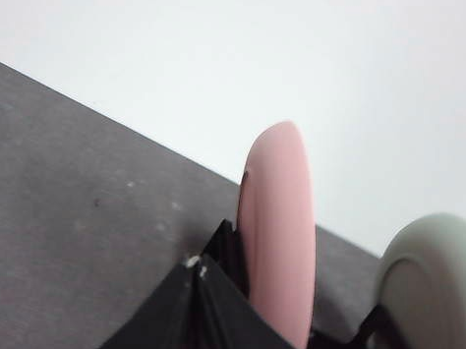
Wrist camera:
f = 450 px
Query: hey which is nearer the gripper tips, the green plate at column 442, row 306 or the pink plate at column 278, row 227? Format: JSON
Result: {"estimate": "pink plate"}
